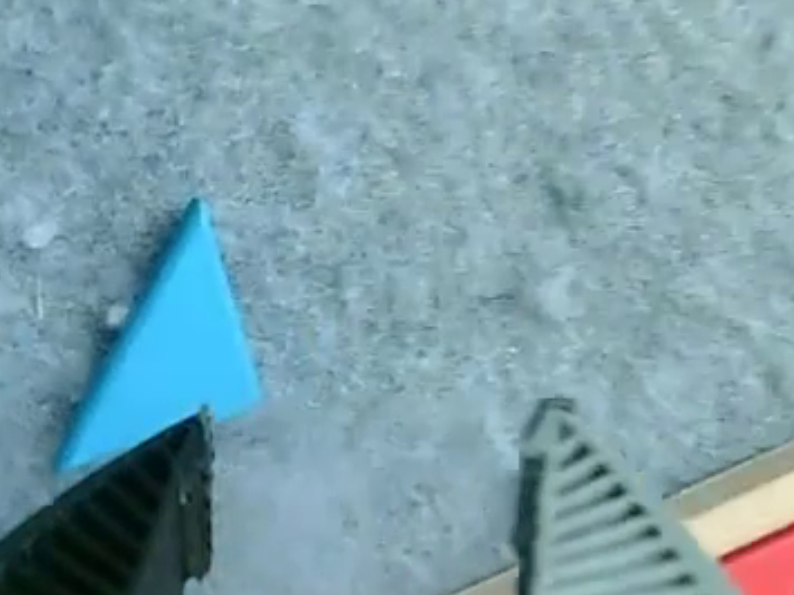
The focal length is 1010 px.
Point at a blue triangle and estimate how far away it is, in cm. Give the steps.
Location: (175, 363)
Edge pixels: (124, 333), (254, 403)
Size in the image = sqrt((254 - 124)^2 + (403 - 333)^2) = 148 px
True size: about 2.3 cm
Distance from the camera = focal length * true size / size in the image = 1010 * 2.3 / 148 = 15.7 cm
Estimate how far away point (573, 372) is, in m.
0.176
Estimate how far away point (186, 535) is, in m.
0.119
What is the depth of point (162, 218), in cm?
15.9
